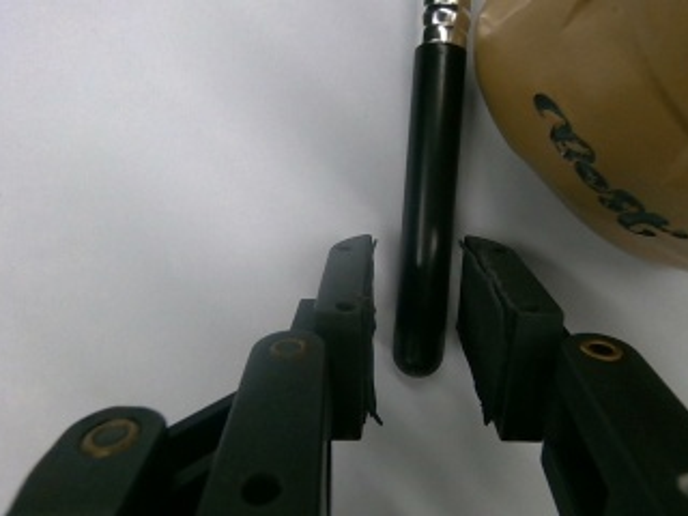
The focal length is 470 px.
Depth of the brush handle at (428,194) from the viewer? Roughly 9 centimeters
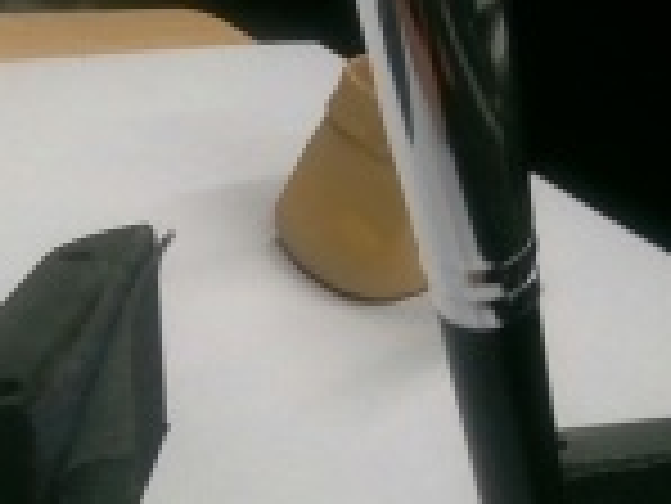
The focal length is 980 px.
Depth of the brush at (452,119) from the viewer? Roughly 9 centimeters
